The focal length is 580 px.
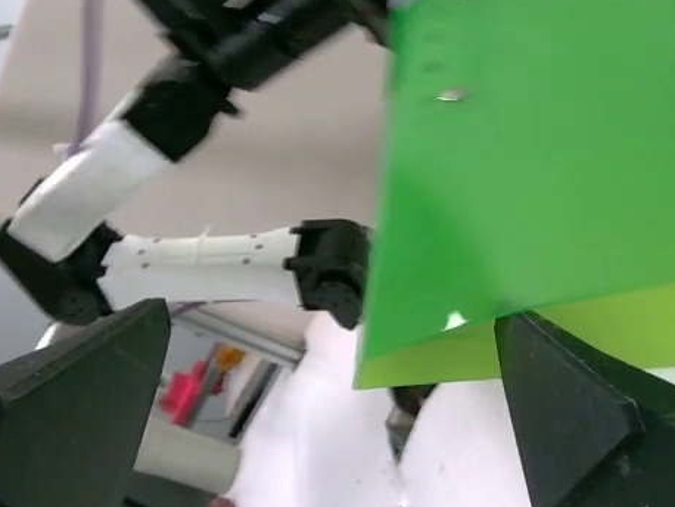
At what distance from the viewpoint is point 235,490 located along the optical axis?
960mm

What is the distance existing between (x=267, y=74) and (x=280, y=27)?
3.8 cm

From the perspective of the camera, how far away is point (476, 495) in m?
0.410

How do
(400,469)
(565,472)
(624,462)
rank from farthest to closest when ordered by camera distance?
1. (400,469)
2. (565,472)
3. (624,462)

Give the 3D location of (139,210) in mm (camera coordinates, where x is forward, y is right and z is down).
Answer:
(823, -280, -62)

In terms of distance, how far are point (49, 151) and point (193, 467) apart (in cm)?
52.4

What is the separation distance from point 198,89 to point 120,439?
329 mm

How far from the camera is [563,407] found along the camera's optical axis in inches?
3.98

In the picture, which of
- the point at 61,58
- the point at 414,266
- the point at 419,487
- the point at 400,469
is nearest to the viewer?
the point at 414,266

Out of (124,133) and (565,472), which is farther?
(124,133)

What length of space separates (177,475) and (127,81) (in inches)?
23.52

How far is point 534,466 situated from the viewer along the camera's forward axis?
0.388 ft

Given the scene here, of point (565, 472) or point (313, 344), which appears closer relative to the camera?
point (565, 472)

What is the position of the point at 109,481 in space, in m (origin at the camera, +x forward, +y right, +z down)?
(0.117, -0.045, 0.045)

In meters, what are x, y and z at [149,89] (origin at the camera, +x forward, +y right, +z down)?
(0.421, -0.137, -0.120)

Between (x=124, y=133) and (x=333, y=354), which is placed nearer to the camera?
(x=124, y=133)

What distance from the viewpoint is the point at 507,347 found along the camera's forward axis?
137 millimetres

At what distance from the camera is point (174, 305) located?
2.801ft

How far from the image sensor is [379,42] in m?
0.360

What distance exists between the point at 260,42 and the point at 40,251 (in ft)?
0.965

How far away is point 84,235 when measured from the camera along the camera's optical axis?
1.696ft

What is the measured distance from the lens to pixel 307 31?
0.377 meters

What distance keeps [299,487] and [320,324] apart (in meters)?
0.259
